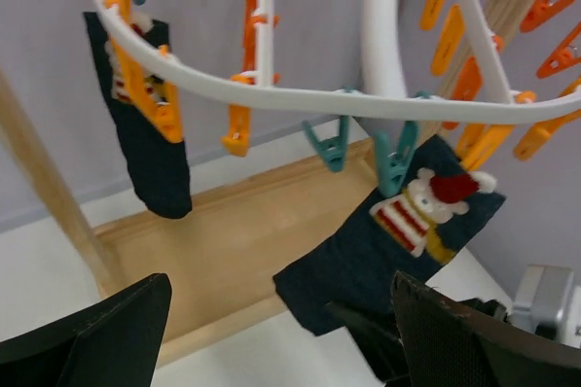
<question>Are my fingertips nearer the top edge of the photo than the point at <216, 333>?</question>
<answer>yes</answer>
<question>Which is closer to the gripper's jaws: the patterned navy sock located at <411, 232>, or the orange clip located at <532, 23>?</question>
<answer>the patterned navy sock</answer>
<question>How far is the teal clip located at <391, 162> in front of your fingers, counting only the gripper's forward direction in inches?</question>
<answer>about 5.4 in</answer>
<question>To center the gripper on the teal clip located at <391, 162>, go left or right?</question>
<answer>right</answer>
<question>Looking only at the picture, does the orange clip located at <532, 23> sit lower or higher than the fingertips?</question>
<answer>higher</answer>
